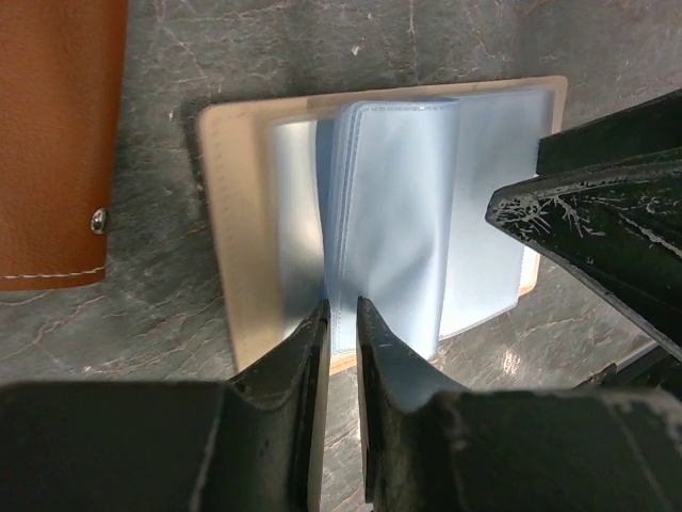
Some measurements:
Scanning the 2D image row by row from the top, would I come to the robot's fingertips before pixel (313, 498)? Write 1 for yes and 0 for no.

1

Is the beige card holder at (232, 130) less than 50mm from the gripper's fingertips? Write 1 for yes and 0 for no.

0

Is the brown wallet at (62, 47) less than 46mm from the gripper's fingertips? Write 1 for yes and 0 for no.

0

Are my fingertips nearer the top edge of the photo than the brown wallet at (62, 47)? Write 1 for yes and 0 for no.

0

